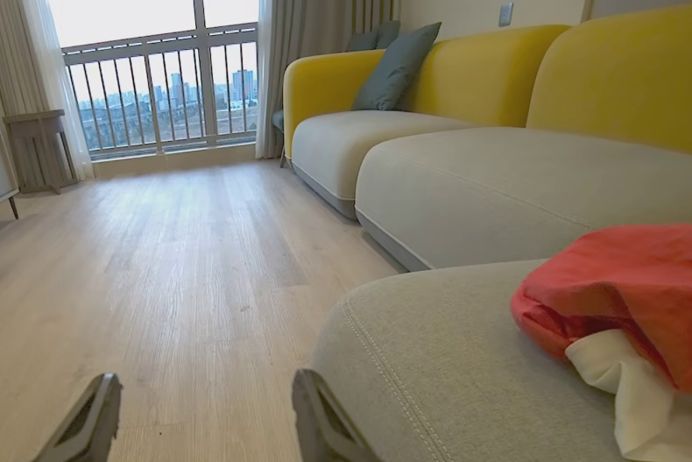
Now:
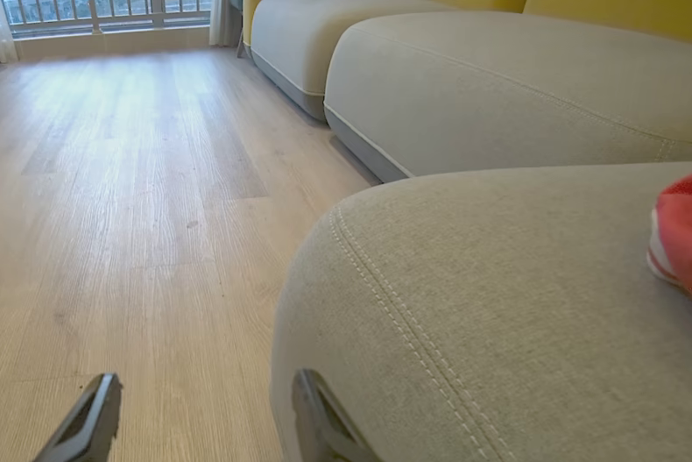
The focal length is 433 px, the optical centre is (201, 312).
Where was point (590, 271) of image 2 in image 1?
[474, 320]
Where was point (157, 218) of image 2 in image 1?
[215, 304]
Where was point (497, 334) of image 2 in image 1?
[417, 354]
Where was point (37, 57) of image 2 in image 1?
[110, 175]
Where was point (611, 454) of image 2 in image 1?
[457, 400]
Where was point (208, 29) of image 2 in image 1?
[255, 145]
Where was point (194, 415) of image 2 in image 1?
[250, 455]
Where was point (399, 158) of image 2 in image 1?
[418, 250]
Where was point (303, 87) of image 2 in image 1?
[337, 193]
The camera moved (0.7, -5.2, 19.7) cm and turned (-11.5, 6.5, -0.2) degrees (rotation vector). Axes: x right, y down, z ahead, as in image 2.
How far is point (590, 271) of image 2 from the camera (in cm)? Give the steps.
In image 1: (474, 320)
Lens distortion: too large to triangulate
Depth by eye ≈ 21.2 cm
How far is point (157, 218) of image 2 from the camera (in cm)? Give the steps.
In image 1: (215, 304)
Lens distortion: small
With the camera's turn undone = (215, 304) rotated by (11.5, -6.5, 0.2) degrees = (166, 215)
Disparity in x = 166 - 157 = 9 px, too small to triangulate
Depth by eye ≈ 110.4 cm
